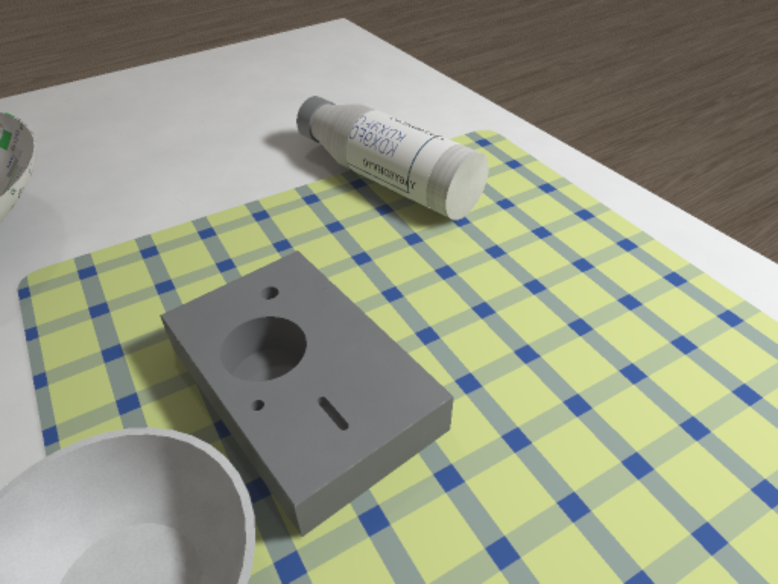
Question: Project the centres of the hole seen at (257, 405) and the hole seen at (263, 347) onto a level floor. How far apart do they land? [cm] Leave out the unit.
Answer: 3.1

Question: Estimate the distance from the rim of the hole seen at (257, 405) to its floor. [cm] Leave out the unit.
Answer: 0.5

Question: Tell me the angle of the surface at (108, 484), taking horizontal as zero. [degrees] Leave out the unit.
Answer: 54

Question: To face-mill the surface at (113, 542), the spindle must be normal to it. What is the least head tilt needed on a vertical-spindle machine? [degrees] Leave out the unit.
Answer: 1

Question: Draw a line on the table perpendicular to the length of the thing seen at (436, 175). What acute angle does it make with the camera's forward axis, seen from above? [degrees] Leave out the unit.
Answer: 42

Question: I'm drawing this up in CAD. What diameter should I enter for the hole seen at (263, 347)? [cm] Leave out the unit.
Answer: 3.8

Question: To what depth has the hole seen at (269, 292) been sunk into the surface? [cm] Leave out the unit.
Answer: 0.7

